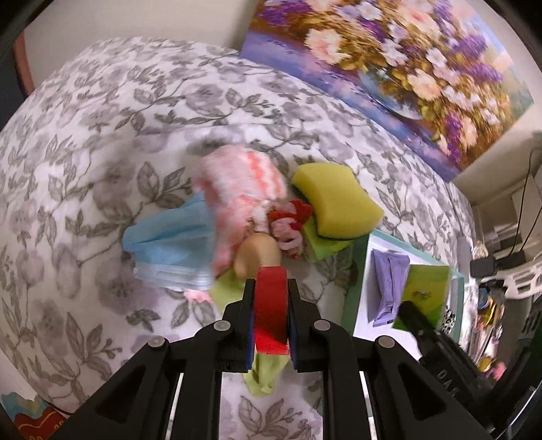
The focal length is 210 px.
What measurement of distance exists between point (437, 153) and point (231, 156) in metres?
0.49

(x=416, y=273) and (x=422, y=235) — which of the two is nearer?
(x=416, y=273)

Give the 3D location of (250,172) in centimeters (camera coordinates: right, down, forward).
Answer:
(-1.7, -4.0, 17.6)

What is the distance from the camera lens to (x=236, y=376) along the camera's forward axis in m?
0.17

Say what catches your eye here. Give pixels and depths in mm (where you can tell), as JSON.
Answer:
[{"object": "tray", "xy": [359, 280], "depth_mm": 213}, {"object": "red-pink scrunchie", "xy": [290, 222], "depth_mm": 200}, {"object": "floral bedspread", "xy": [96, 132]}, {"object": "yellow sponge", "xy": [335, 201], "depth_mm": 204}, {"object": "red ring-shaped band", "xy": [270, 308]}, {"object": "green cloth", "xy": [266, 372], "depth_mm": 162}]

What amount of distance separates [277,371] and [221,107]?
33.9cm

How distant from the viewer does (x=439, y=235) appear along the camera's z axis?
1.095 ft

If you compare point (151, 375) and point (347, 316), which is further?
point (347, 316)

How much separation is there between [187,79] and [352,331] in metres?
0.43

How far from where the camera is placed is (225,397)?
0.15 m

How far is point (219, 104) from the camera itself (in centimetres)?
27.8

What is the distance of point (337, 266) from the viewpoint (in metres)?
0.24

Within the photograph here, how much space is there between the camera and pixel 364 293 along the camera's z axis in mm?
236

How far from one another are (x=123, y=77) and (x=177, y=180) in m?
0.28

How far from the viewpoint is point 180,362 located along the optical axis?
0.06m

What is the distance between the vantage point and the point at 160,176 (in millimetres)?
216

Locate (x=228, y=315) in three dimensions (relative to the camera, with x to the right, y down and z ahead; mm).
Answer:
(-19, 42, 86)

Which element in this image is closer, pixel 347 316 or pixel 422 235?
pixel 347 316
